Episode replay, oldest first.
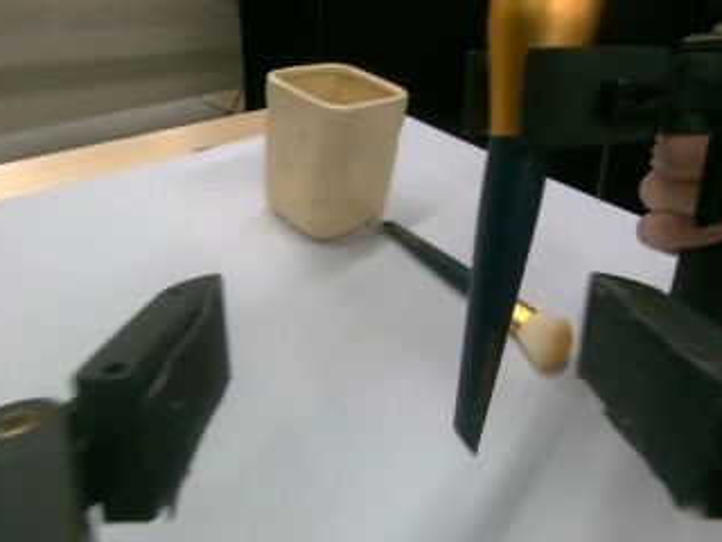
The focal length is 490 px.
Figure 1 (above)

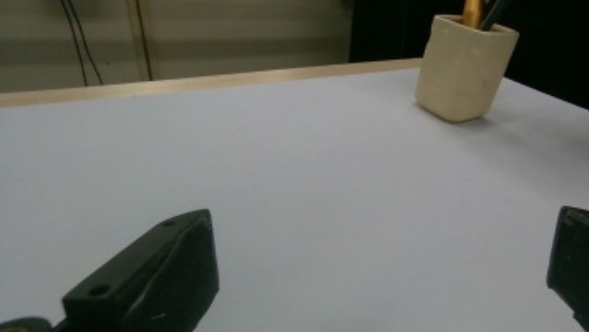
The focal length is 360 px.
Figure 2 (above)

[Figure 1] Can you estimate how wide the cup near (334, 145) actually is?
9.8 cm
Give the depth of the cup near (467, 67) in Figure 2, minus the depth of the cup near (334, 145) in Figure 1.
7.7 cm
